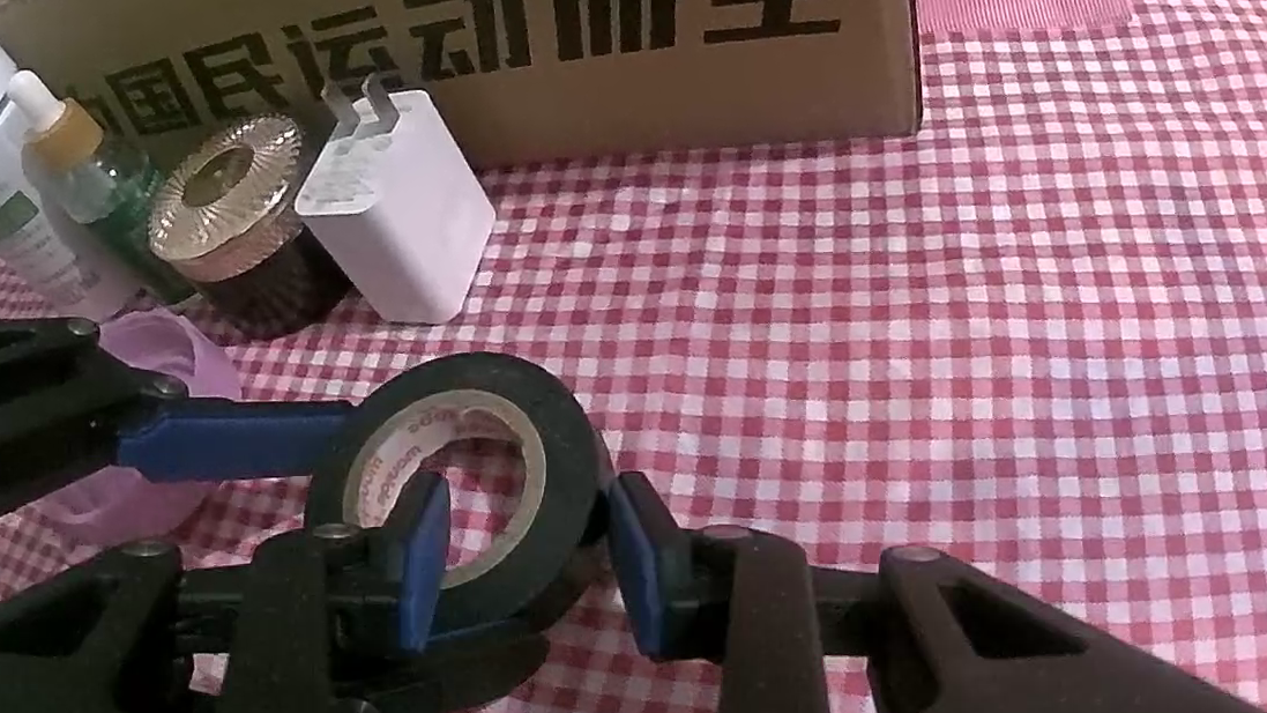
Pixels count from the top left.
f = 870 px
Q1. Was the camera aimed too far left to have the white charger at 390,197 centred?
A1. No

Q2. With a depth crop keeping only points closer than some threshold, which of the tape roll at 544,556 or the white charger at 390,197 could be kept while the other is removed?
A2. The tape roll

